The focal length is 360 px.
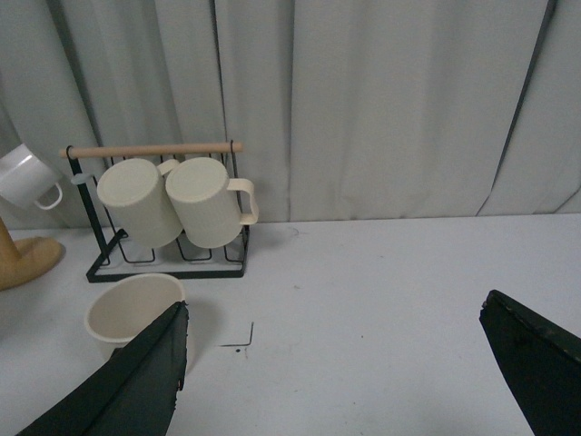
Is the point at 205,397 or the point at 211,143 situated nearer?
the point at 205,397

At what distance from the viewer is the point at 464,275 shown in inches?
20.22

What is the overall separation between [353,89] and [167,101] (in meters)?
0.262

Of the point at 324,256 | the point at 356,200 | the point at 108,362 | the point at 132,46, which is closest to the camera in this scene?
the point at 108,362

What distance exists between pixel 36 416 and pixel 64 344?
8.9 cm

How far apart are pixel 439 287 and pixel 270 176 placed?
30.0cm

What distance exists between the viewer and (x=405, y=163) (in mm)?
574

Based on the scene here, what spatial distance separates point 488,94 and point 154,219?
19.04 inches

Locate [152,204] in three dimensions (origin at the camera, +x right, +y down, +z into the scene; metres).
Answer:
(-0.164, -0.021, 0.429)

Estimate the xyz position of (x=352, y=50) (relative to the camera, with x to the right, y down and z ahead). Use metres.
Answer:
(0.081, -0.225, 0.470)

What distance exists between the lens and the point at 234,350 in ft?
1.339

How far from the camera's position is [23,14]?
434 millimetres

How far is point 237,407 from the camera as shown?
35.0 cm

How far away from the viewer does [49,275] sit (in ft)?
1.754

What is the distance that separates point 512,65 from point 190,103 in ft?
1.447

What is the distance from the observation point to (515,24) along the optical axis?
0.456 metres

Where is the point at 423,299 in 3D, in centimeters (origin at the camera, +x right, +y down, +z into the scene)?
(17.5, 10.1, 47.5)

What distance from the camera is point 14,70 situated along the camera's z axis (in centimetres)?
46.8

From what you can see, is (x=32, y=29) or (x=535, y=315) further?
(x=32, y=29)

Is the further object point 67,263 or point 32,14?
point 67,263

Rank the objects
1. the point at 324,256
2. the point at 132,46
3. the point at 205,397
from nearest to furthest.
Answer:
1. the point at 205,397
2. the point at 132,46
3. the point at 324,256

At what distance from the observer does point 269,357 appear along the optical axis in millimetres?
398

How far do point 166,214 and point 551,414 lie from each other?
1.420ft
